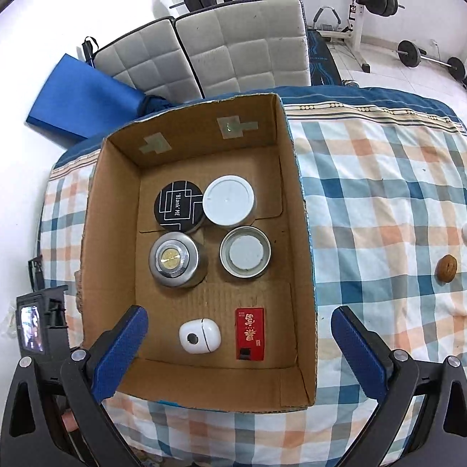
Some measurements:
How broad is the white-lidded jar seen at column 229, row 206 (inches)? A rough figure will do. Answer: 3 inches.
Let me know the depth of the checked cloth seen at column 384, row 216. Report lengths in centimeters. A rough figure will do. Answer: 27 centimeters.
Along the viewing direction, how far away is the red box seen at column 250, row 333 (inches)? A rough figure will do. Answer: 11 inches.
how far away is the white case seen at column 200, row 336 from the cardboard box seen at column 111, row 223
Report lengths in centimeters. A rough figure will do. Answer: 20 centimeters.
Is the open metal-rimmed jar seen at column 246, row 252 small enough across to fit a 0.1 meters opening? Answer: Yep.
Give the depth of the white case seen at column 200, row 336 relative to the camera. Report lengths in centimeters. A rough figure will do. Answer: 26 centimeters.
